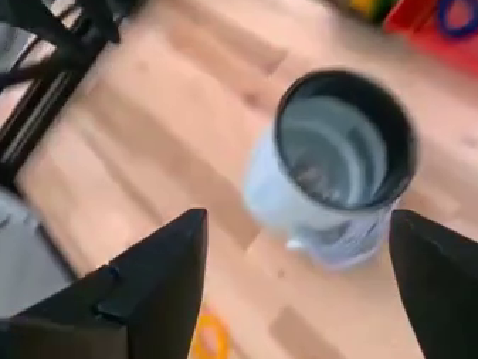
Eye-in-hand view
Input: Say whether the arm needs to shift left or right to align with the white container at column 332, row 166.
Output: right
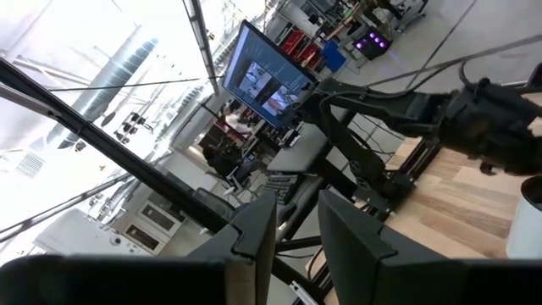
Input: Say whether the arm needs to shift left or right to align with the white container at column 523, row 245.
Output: right
